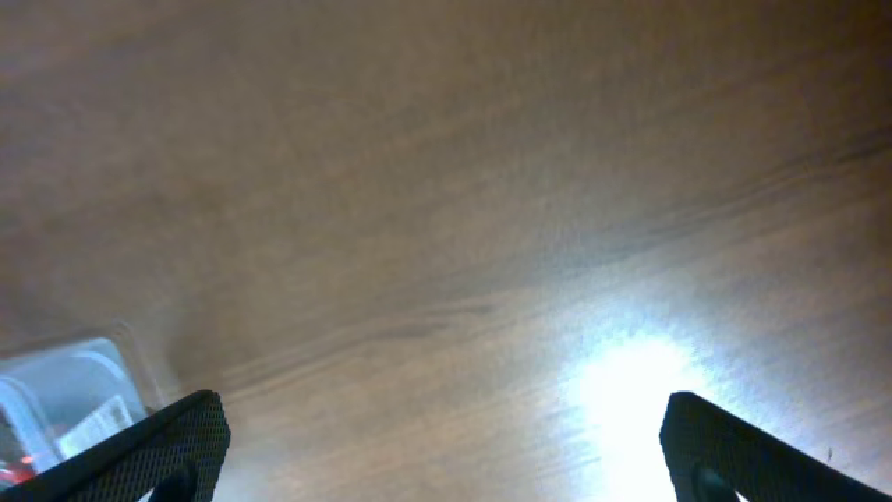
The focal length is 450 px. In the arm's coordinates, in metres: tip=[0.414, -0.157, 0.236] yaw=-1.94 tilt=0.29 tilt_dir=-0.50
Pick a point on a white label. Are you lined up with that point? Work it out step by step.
White label: pixel (109, 419)
Going straight down, the gripper lands at: (430, 250)
Error right in the image ≈ -0.242 m
Error up in the image ≈ -0.128 m
Image right, in the arm's axes = (cos(yaw), sin(yaw)) = (cos(-1.94), sin(-1.94)) = (-0.361, -0.933)
Image up, in the arm's axes = (-sin(yaw), cos(yaw)) = (0.933, -0.361)
Move = error right × image right + error up × image up = -0.242 × (-0.361, -0.933) + (-0.128) × (0.933, -0.361) = (-0.032, 0.272) m
New position = tip + move = (0.414, -0.157) + (-0.032, 0.272) = (0.382, 0.115) m
Distance to move = √((-0.032)² + 0.272²) = 0.274 m
Lined up (within 0.02 m)? 0.274 ≥ 0.02, so no
